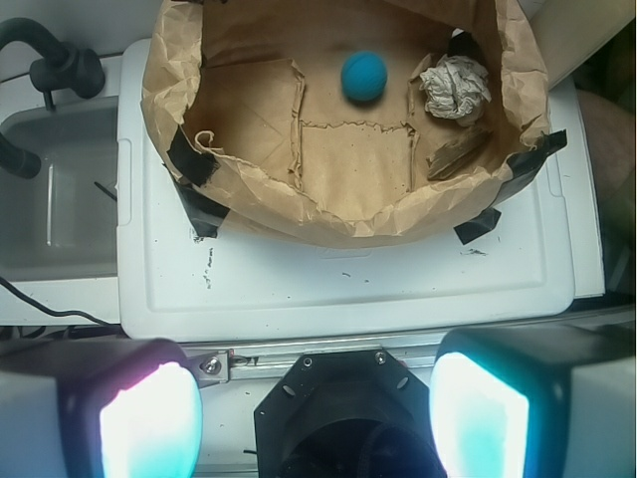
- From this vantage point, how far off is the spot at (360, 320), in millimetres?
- 287 millimetres
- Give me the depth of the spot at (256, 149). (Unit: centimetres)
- 29.9 centimetres
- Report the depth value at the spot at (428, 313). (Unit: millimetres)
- 286 millimetres
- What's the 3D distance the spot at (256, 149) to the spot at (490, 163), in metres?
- 0.206 metres
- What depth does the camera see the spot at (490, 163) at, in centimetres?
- 27.6 centimetres
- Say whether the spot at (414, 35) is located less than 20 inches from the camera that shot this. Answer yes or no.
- Yes
